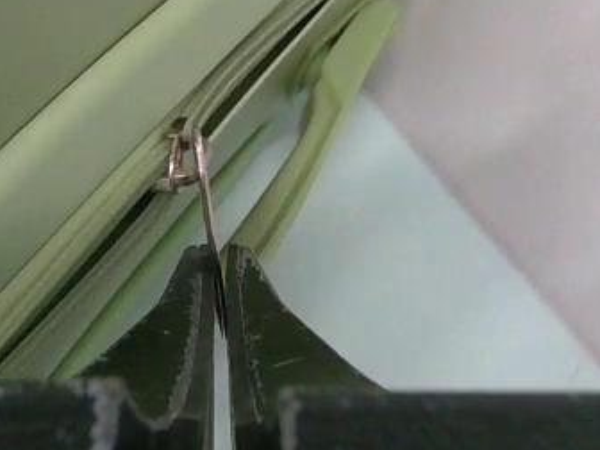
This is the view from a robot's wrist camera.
Report the depth value at the point at (515, 65).

9.7 inches.

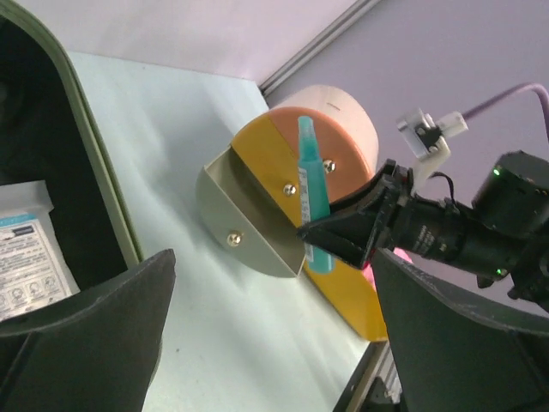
Report the depth value at the point at (2, 230).

11.5 inches.

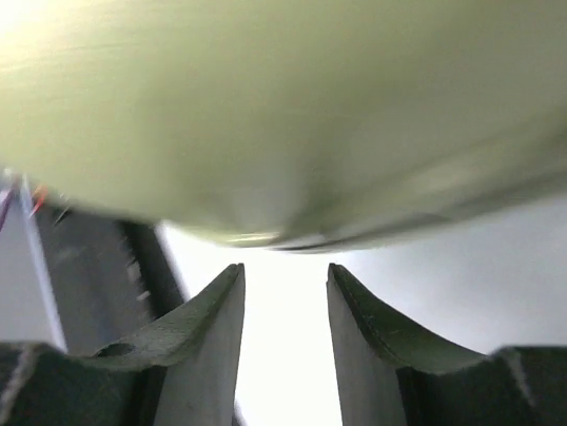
Report the depth value at the point at (300, 344).

10.0 inches.

